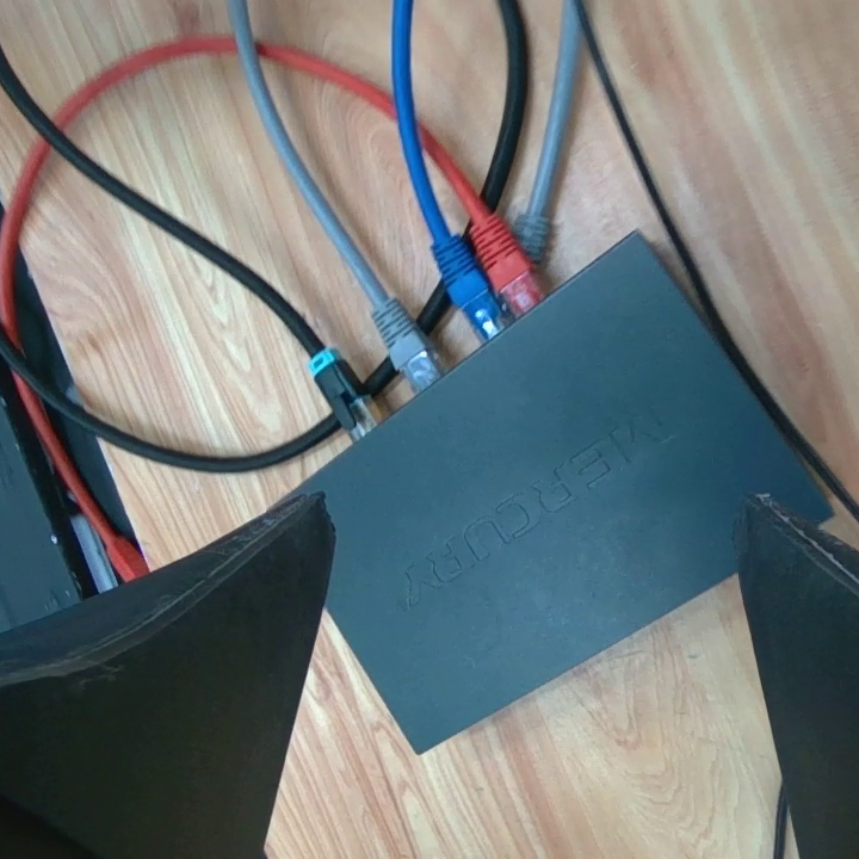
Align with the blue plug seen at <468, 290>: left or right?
Going by the photo, left.
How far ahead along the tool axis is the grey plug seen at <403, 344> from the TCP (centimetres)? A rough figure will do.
Approx. 10 cm.
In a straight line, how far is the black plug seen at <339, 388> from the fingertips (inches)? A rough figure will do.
About 5 in.
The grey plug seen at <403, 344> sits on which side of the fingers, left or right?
Left, no doubt.
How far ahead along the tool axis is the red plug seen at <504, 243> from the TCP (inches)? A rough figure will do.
5 in.
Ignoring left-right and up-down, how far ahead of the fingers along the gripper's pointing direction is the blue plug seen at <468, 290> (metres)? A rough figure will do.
0.11 m forward.
